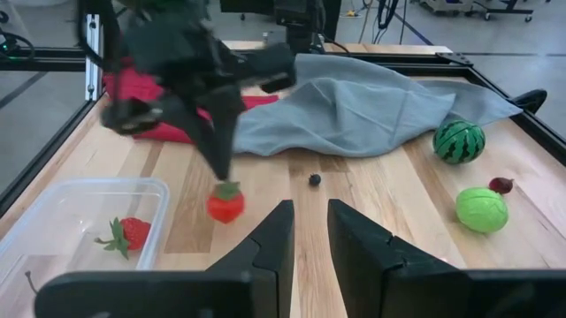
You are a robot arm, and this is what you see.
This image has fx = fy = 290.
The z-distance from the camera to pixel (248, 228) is 12.4 in.
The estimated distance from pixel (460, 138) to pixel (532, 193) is 4.8 in.
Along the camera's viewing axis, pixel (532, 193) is 14.7 in out.
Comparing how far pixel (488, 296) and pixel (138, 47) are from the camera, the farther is pixel (138, 47).
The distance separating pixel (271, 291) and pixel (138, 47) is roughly 8.6 in.
